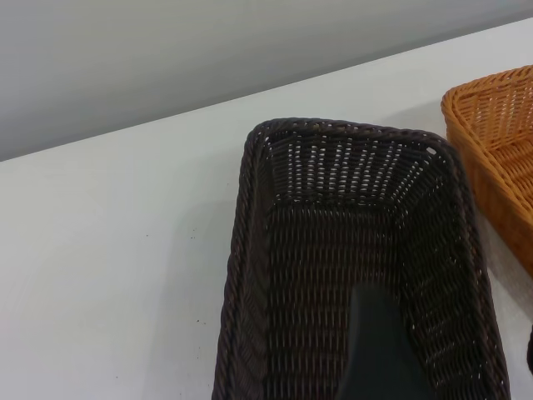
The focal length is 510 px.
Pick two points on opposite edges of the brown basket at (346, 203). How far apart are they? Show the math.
Actual span ~ 20.2 cm
Edges: (229, 259), (482, 258)
Apparent span = sqrt((482 - 229)**2 + (259 - 258)**2) = 253 px
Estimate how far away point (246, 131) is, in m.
0.613
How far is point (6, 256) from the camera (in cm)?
49.7
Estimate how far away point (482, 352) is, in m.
0.370
